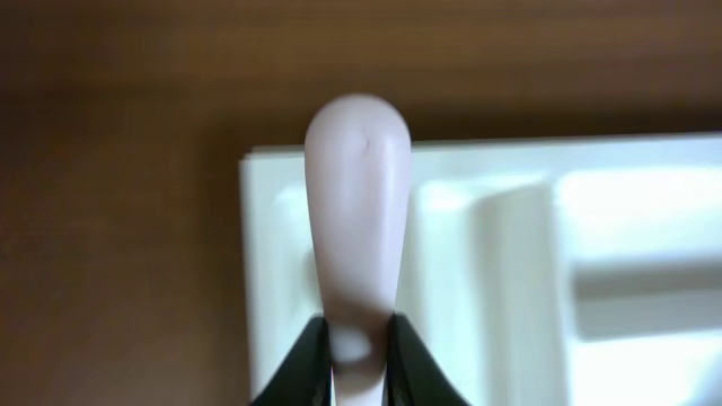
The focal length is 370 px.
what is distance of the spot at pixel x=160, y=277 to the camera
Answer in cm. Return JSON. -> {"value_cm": 23.9}
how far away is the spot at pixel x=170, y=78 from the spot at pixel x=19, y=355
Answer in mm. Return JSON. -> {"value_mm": 202}
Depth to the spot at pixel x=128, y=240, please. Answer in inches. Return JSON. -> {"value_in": 9.4}
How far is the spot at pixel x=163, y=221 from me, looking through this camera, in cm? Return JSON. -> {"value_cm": 24.2}
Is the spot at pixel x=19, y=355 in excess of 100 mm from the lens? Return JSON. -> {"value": true}
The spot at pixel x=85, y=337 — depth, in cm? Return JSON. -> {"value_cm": 23.3}
